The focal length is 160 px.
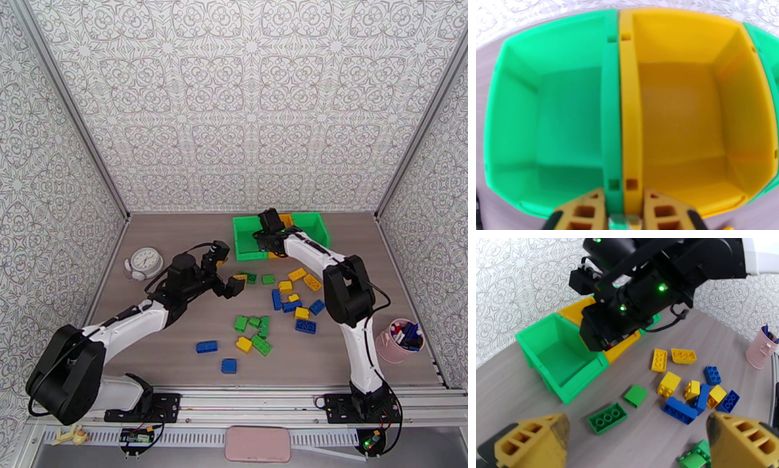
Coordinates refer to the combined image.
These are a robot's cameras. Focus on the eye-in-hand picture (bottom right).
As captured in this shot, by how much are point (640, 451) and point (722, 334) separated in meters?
0.479

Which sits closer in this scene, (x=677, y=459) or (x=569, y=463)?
(x=569, y=463)

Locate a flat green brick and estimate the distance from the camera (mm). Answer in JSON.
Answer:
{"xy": [608, 418], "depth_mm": 254}

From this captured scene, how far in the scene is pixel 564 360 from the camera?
13.44 inches

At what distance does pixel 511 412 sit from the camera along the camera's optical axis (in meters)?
0.225

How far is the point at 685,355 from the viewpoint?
385 millimetres

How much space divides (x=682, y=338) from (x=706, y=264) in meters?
0.362

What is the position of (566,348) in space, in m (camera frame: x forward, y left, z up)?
(0.367, 0.168, -0.002)

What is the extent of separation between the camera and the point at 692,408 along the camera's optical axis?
0.919ft

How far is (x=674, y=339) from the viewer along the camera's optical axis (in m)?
0.455

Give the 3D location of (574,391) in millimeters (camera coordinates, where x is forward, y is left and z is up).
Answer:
(258, 105, -77)

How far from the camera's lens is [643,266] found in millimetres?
160

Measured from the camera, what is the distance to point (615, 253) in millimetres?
134

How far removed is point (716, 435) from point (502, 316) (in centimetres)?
51.5

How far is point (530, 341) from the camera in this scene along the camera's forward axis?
0.300 metres

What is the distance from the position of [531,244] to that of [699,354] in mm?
571

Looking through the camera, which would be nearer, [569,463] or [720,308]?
[569,463]

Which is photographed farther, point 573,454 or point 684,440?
point 684,440
